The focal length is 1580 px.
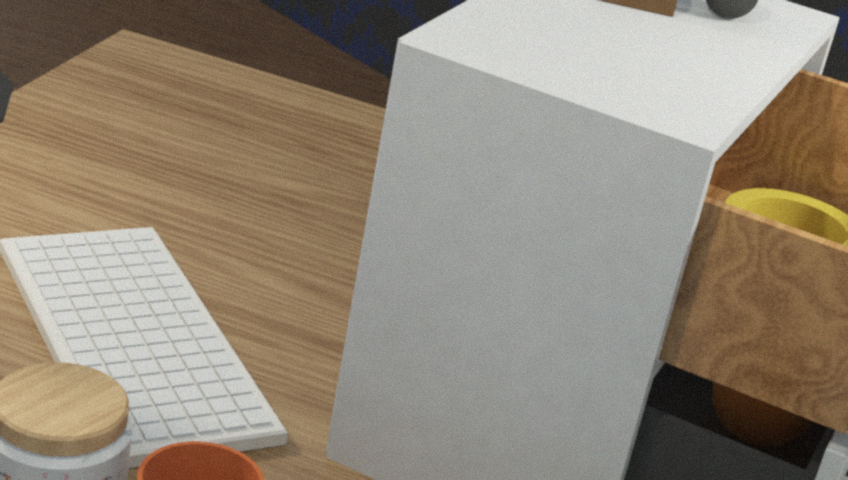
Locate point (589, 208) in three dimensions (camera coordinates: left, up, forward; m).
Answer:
(-0.100, 0.019, 0.961)

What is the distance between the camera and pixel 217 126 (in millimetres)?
1577

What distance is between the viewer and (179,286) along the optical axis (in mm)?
1265

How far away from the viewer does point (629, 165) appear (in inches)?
36.97

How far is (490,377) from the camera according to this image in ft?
3.406

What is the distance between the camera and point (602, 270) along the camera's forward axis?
3.191ft

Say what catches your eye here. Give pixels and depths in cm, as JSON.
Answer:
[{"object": "keyboard", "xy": [142, 337], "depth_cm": 119.4}]

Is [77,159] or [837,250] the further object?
[77,159]

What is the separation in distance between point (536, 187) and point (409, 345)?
15.5 cm

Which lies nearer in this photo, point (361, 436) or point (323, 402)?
point (361, 436)

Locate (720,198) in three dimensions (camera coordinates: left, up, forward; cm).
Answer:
(-22.9, 3.2, 122.5)

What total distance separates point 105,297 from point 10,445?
0.303 m

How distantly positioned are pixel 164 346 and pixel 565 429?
0.329 m

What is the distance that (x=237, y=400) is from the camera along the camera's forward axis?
1139mm

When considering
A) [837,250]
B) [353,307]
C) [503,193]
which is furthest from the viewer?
[353,307]

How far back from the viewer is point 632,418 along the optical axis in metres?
1.001

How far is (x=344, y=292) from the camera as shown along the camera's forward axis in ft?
4.375

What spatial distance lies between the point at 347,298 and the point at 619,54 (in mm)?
392
